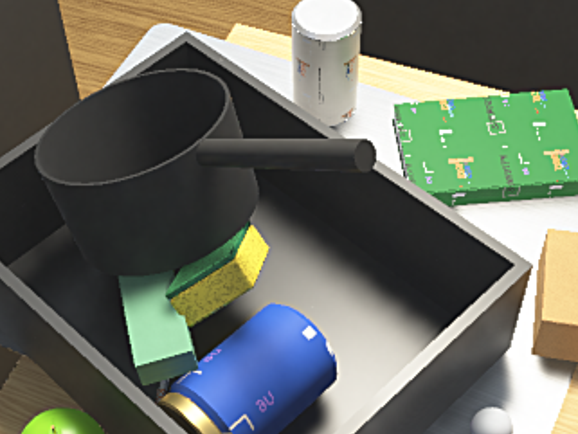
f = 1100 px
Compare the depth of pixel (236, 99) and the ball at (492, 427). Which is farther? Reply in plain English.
Of the two, pixel (236, 99) and the ball at (492, 427), the farther is pixel (236, 99).
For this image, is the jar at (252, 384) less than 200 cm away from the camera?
yes
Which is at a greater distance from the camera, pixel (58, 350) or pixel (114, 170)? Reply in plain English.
As for pixel (58, 350) and pixel (114, 170), the farther away is pixel (114, 170).
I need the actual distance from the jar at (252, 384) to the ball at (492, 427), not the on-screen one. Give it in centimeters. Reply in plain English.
The 3D distance between the jar at (252, 384) and the ball at (492, 427) comes to 19.6 cm.
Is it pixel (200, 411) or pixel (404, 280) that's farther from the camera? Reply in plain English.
As for pixel (200, 411) and pixel (404, 280), the farther away is pixel (404, 280).
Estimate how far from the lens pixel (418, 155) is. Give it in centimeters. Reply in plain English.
The distance between the lens and pixel (418, 155) is 107.8 cm.
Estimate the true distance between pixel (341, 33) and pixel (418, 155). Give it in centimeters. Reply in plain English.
Taking depth into account, pixel (341, 33) and pixel (418, 155) are 14.0 cm apart.
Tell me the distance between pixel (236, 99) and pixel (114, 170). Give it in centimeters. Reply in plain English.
Measured in 3D, the distance from pixel (236, 99) to pixel (114, 170) is 13.2 cm.
